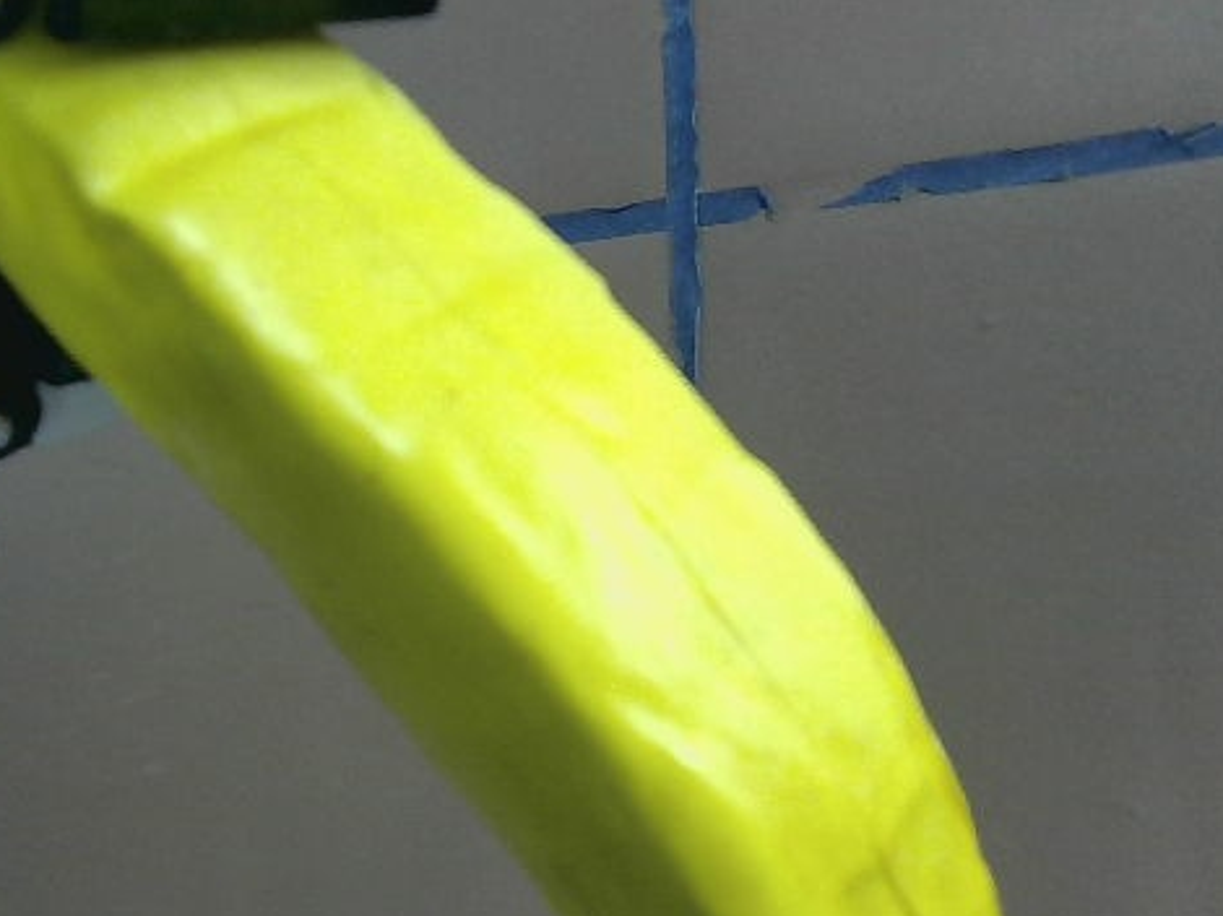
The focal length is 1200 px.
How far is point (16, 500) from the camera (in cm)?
44.3
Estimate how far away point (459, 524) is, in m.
0.103
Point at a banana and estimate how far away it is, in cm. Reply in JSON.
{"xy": [602, 615], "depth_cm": 10.4}
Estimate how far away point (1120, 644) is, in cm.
29.6
